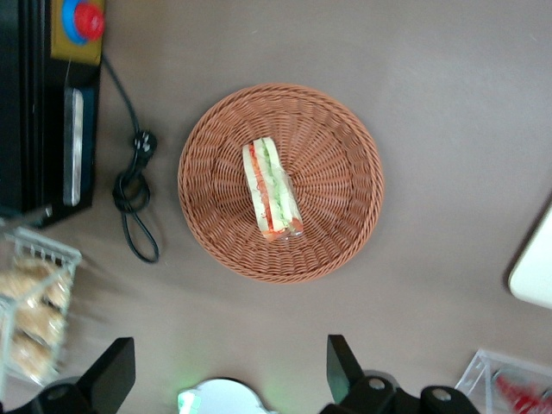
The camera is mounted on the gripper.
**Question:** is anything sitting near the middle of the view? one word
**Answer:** Yes

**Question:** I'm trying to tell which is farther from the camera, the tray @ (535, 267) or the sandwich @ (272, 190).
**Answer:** The tray is deeper.

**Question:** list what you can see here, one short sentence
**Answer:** A wrapped sandwich in a round wicker basket, a crate of bagged items, a dark machine with a button, a bundled cable, a clear container and parts of the gripper.

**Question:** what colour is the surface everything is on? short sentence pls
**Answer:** The surface is a greyish beige.

